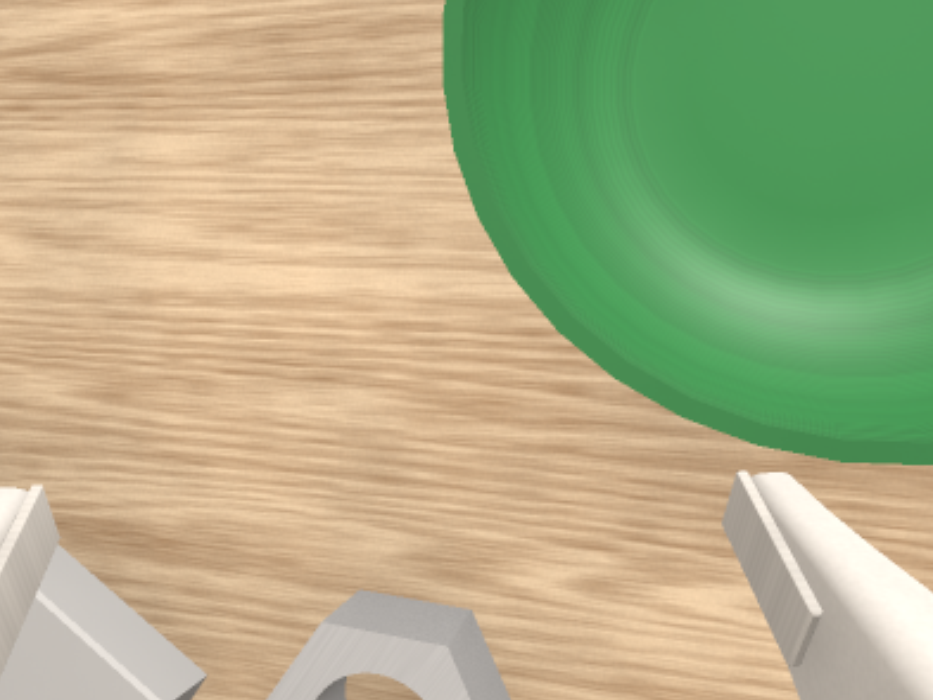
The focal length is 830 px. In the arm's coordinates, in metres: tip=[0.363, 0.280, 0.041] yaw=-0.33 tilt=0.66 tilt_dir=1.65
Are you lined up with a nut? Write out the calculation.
Nut: at (423, 660)
Spot straight below the gripper: (467, 458)
Gap right in the picture ≈ -0.004 m
Gap up in the picture ≈ -0.031 m
Picture right, in the arm's axes = (cos(yaw), sin(yaw)) = (cos(-0.33), sin(-0.33)) = (0.946, -0.324)
Picture up, in the arm's axes = (-sin(yaw), cos(yaw)) = (0.324, 0.946)
Move = gap right * picture right + gap up * picture up = -0.004 * (0.946, -0.324) + (-0.031) * (0.324, 0.946) = (-0.014, -0.028) m
Goal = tip + move = (0.363, 0.280) + (-0.014, -0.028) = (0.349, 0.252) m
Length of the move = sqrt((-0.014)^2 + (-0.028)^2) = 0.031 m
Lined up (within 0.02 m)? 0.031 >= 0.02, so no
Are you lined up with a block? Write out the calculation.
Block: at (70, 651)
Spot straight below the gripper: (467, 458)
Gap right in the picture ≈ -0.075 m
Gap up in the picture ≈ -0.036 m
Picture right, in the arm's axes = (cos(yaw), sin(yaw)) = (cos(-0.33), sin(-0.33)) = (0.946, -0.324)
Picture up, in the arm's axes = (-sin(yaw), cos(yaw)) = (0.324, 0.946)
Move = gap right * picture right + gap up * picture up = -0.075 * (0.946, -0.324) + (-0.036) * (0.324, 0.946) = (-0.083, -0.010) m
Goal = tip + move = (0.363, 0.280) + (-0.083, -0.010) = (0.280, 0.270) m
Length of the move = sqrt((-0.083)^2 + (-0.010)^2) = 0.084 m
Lined up (within 0.02 m)? 0.084 >= 0.02, so no
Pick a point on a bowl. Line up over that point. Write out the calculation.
Bowl: at (756, 155)
Spot straight below the gripper: (467, 458)
Gap right in the picture ≈ 0.050 m
Gap up in the picture ≈ 0.052 m
Picture right, in the arm's axes = (cos(yaw), sin(yaw)) = (cos(-0.33), sin(-0.33)) = (0.946, -0.324)
Picture up, in the arm's axes = (-sin(yaw), cos(yaw)) = (0.324, 0.946)
Move = gap right * picture right + gap up * picture up = 0.050 * (0.946, -0.324) + 0.052 * (0.324, 0.946) = (0.064, 0.033) m
Goal = tip + move = (0.363, 0.280) + (0.064, 0.033) = (0.427, 0.313) m
Length of the move = sqrt(0.064^2 + 0.033^2) = 0.072 m
Lined up to begin with (within 0.02 m)? 0.072 >= 0.02, so no
